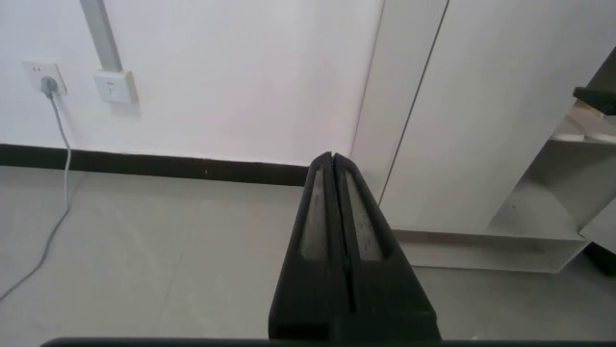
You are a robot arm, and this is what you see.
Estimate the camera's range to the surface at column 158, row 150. 83.7cm.
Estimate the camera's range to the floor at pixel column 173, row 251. 72.5cm.
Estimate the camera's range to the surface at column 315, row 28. 67.0cm.
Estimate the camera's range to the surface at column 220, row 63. 70.9cm.
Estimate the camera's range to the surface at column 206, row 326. 61.4cm.
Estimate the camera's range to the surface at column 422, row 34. 42.9cm.
